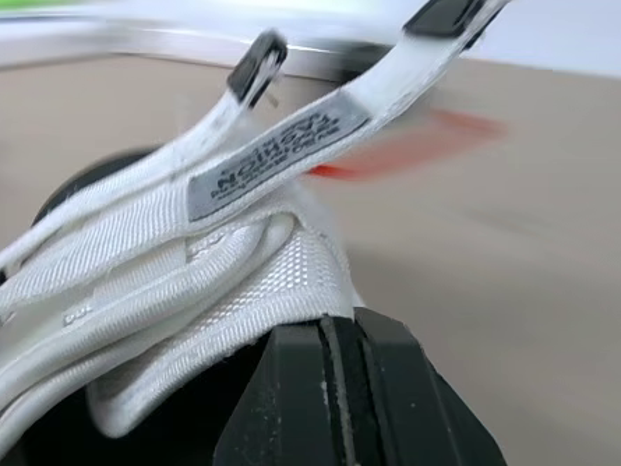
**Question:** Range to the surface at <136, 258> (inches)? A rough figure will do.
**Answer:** Roughly 4 in.

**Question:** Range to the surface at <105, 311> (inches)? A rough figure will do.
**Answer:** Roughly 4 in.

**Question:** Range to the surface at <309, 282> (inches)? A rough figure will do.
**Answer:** Roughly 4 in.

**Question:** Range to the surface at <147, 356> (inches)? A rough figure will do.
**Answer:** Roughly 4 in.

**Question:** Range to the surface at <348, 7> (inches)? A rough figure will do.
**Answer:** Roughly 22 in.

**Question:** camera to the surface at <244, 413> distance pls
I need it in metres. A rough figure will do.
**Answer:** The surface at <244, 413> sits about 0.07 m away.

